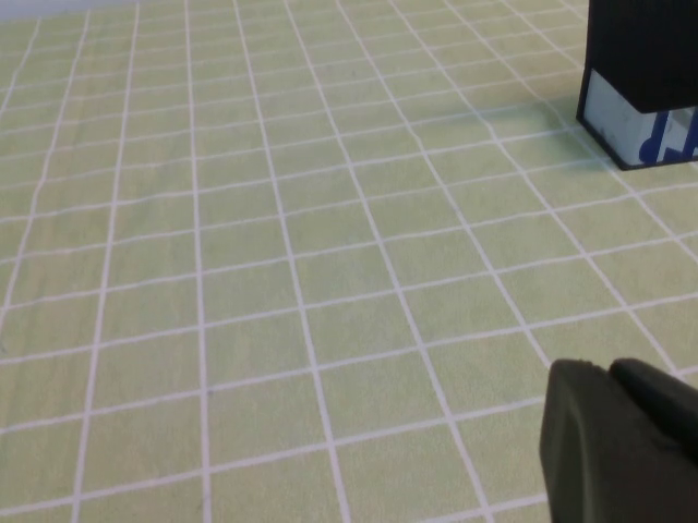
### Q: distance between the point at (x=494, y=428) and the point at (x=522, y=254) (centimeters)?
11.5

### Tell me the distance from the viewpoint to the point at (x=522, y=254). I need it in centimeters.
35.4

### Determine whether the point at (x=159, y=37) is positioned at a distance of less than 50 centimeters from the camera. Answer yes or no.
No.

### depth from camera for the point at (x=71, y=413)
I need it in centimeters.
29.7

### distance camera the point at (x=494, y=428)
I need it in centimeters.
27.2

### In terms of distance from the camera, by what margin does the point at (x=211, y=46) exceed the point at (x=35, y=232) (centimeters)?
21.2

### Give me the depth of the point at (x=241, y=453). I need it in centimeters.
27.3

### What is the Euclidean distance between the point at (x=241, y=453) and the point at (x=35, y=232) (centimeters)?
22.2

